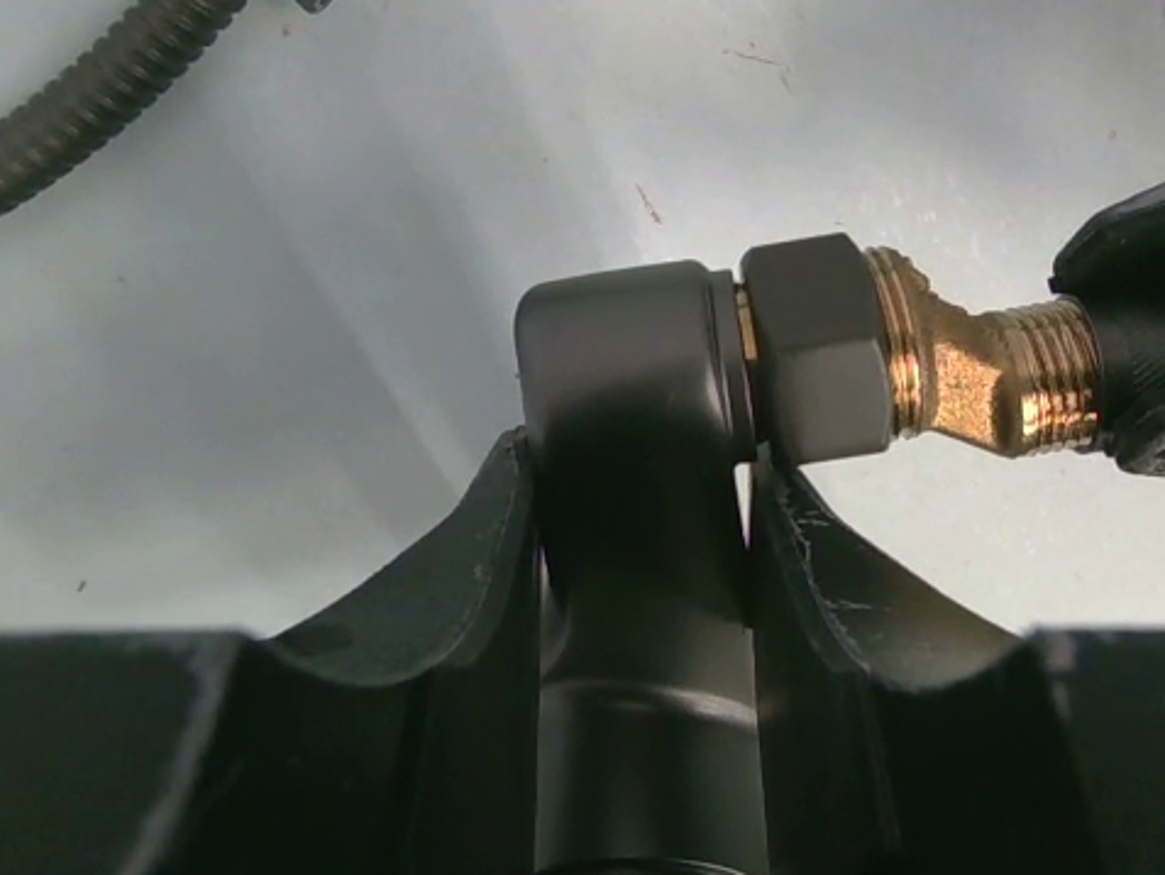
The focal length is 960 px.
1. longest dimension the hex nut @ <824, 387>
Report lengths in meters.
about 0.027 meters
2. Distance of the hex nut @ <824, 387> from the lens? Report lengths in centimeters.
about 11.4 centimeters
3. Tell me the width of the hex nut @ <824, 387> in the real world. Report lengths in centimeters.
about 1.5 centimeters
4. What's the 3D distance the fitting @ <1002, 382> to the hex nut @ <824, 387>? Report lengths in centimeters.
about 2.5 centimeters
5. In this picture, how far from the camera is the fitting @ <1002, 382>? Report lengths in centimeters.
about 12.0 centimeters
